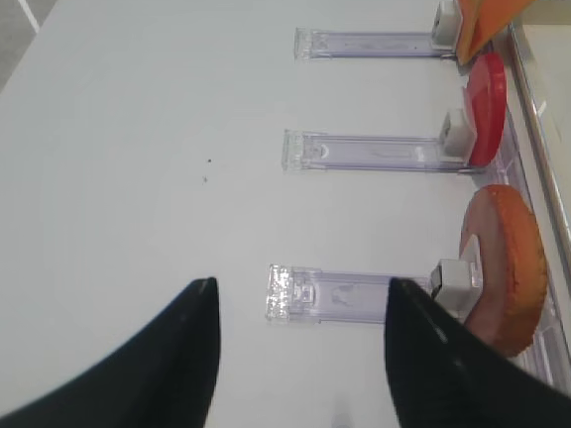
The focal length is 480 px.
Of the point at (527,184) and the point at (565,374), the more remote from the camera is the point at (527,184).
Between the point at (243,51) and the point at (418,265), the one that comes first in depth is the point at (418,265).
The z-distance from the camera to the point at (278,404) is 300 mm.
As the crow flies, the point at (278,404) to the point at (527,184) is 245 mm.
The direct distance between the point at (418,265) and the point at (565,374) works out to 107 mm.
